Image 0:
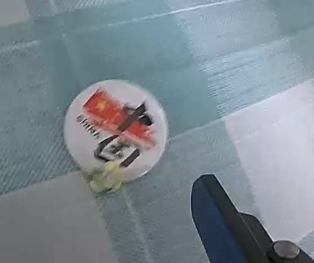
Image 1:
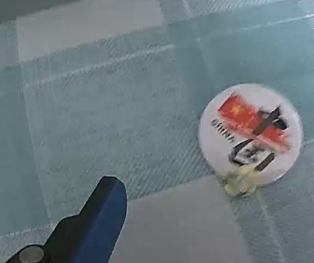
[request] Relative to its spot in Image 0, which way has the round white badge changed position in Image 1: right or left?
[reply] right
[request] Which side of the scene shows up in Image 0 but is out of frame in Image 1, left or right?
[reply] right
